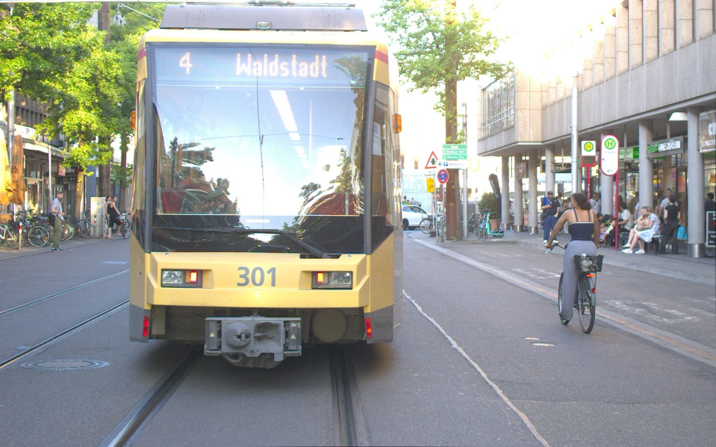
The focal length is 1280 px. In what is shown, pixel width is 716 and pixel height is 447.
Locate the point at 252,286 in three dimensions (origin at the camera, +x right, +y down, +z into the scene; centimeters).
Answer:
(-80, 52, 992)

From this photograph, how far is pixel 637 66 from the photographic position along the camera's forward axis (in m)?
39.1

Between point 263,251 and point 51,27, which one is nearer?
point 263,251

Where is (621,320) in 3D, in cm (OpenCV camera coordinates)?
(376, 142, 1805)

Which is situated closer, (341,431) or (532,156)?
(341,431)

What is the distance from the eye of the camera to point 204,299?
9942 millimetres

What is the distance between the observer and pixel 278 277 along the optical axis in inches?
392

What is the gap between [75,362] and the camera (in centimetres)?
1238

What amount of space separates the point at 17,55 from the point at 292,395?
2746 centimetres

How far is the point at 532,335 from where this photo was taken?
50.4 feet

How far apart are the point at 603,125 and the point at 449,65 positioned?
742cm

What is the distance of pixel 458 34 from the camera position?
49137mm

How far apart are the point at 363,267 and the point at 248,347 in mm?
1162

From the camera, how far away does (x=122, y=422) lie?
8.95 meters

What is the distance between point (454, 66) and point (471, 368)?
38.1 meters

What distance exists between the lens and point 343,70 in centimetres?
1070

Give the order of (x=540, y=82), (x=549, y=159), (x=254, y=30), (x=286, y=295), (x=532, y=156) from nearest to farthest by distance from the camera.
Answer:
1. (x=286, y=295)
2. (x=254, y=30)
3. (x=540, y=82)
4. (x=549, y=159)
5. (x=532, y=156)

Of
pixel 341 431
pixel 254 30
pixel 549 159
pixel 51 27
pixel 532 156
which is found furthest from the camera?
pixel 532 156

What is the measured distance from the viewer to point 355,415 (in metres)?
9.45

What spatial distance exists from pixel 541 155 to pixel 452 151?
29.9ft

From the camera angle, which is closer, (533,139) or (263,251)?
(263,251)

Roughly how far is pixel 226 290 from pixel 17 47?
26355 millimetres

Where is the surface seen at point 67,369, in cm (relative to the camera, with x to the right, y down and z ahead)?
(-263, 136, 1165)
